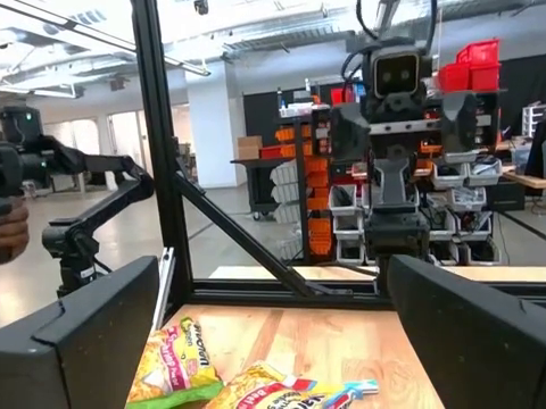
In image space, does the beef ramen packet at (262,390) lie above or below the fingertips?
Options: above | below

below

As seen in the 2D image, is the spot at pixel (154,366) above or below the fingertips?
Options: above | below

below

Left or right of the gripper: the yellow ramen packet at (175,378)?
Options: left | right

left

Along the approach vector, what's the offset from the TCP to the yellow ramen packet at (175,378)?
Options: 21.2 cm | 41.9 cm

21.2 cm

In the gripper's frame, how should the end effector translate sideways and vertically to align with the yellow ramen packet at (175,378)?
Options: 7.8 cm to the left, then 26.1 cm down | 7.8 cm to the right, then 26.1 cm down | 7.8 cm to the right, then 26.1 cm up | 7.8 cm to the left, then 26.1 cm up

7.8 cm to the left, then 26.1 cm down

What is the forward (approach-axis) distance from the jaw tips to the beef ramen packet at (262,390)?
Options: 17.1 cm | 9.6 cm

17.1 cm

